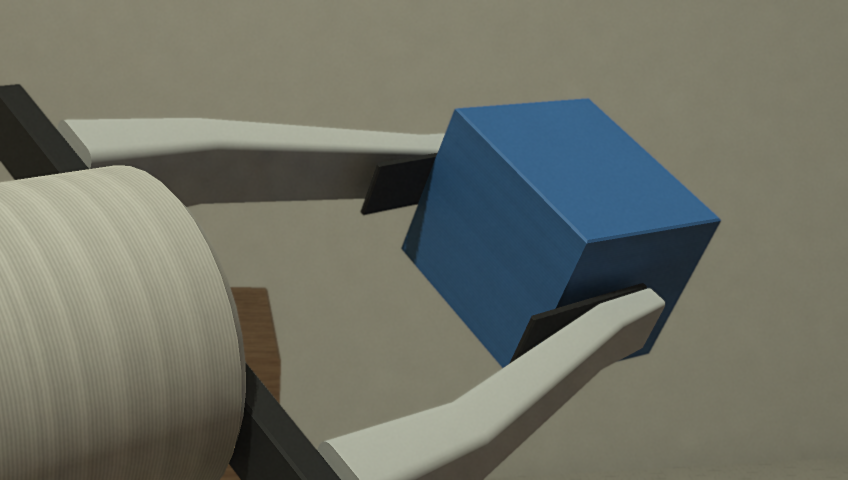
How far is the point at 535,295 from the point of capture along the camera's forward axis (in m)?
0.28

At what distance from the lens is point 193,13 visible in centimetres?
303.9

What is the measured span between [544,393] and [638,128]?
10.590ft

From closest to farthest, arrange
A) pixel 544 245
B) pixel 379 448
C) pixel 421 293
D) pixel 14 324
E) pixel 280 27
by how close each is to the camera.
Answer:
pixel 14 324 → pixel 379 448 → pixel 544 245 → pixel 280 27 → pixel 421 293

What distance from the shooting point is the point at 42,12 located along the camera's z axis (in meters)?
2.94

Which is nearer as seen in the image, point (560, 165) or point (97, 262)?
point (97, 262)

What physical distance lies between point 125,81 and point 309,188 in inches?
111.32

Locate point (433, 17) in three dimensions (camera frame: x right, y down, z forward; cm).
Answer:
(2.3, -52.9, 320.5)

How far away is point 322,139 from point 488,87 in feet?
9.89

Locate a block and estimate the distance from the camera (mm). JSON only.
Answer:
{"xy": [550, 218], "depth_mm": 270}

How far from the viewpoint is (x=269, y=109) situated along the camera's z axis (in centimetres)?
312.7

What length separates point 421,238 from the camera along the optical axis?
11.96 inches

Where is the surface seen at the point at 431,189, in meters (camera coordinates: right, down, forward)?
(0.002, -0.011, 0.299)

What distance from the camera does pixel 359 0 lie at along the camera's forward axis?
3146 millimetres

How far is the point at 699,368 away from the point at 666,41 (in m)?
0.87

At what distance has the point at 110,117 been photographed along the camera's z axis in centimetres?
302.4

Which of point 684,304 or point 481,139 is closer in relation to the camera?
point 481,139

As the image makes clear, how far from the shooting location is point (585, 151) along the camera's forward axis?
0.29 m
